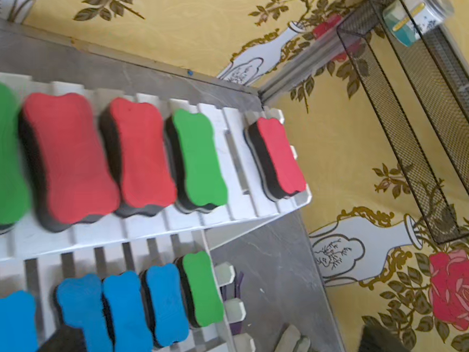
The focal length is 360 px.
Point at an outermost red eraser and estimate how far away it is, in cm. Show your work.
Location: (78, 195)
Edge pixels: (55, 96), (82, 222)
Size in the image = √((82 − 55)² + (222 − 96)²) = 129 px
Actual size ≈ 6.8 cm
Distance = focal length × actual size ÷ size in the image = 360 × 6.8 ÷ 129 = 19.0 cm
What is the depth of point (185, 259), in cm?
39.4
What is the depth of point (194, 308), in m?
0.375
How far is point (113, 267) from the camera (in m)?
0.361
